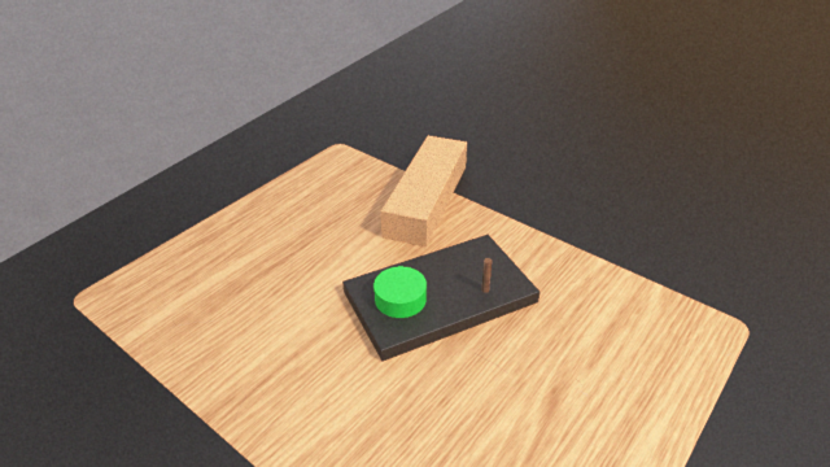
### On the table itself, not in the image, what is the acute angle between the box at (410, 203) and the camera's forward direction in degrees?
19

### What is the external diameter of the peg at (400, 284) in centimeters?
4

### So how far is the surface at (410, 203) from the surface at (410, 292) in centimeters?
10

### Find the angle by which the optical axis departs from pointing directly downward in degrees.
51

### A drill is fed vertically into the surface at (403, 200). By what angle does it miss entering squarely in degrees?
0

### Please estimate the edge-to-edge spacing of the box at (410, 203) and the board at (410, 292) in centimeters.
2

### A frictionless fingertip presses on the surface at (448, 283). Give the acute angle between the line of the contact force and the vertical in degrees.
0

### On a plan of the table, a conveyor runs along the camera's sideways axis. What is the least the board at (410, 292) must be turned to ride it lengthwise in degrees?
26

